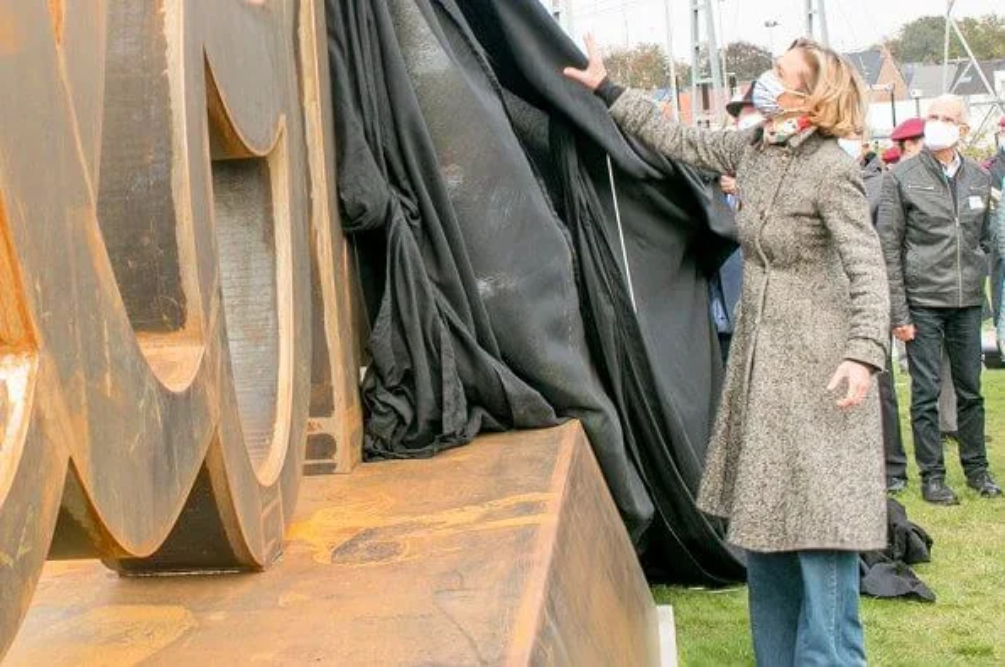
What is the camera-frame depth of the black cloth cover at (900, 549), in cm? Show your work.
Edge pixels: (893, 497), (893, 599)
Physical size across the view: about 35.8 cm
Apparent size = 599 - 497 = 102 px
Focal length: about 1530 px
Distance from the camera = focal length * physical size / apparent size = 1530 * 35.8 / 102 = 537.0 cm
